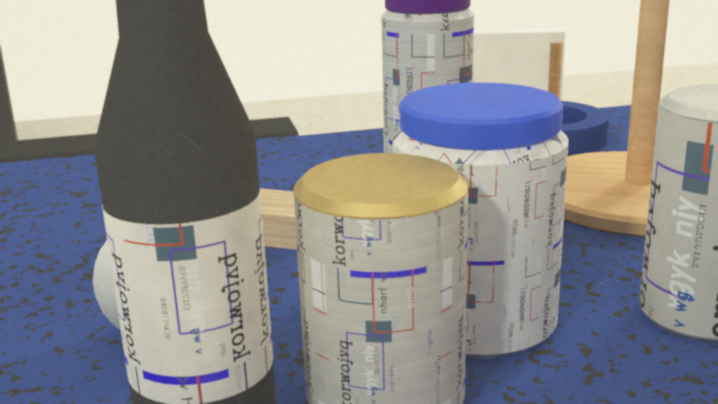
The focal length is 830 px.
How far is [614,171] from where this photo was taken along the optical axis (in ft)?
2.105

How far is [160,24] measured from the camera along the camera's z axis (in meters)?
0.283

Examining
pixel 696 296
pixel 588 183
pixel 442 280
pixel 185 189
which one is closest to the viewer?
pixel 185 189

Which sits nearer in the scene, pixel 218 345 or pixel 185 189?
pixel 185 189

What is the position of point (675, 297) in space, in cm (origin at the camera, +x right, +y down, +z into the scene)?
(16.2, 4.9, 42.5)

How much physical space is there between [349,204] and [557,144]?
0.125m

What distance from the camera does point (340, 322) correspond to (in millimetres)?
340

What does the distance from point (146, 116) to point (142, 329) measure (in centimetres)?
8.3

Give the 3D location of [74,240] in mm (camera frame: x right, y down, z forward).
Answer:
(-200, 27, 582)

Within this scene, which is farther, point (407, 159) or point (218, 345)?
point (407, 159)

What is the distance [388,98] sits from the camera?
678mm

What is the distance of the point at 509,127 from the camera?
0.375 m

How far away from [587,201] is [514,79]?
143.6 centimetres

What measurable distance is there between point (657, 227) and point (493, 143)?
11.3 cm

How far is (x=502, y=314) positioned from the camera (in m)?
0.404

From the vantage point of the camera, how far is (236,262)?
0.310 meters

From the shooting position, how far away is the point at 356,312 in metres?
0.335

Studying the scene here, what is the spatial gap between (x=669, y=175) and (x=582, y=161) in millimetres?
257

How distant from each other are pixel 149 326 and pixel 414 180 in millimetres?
121

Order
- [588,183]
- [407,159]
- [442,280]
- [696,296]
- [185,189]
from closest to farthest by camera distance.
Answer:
[185,189] < [442,280] < [407,159] < [696,296] < [588,183]

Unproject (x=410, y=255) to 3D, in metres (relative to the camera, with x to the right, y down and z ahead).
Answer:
(0.020, 0.021, 0.325)

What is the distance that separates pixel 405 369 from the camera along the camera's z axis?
34.3cm
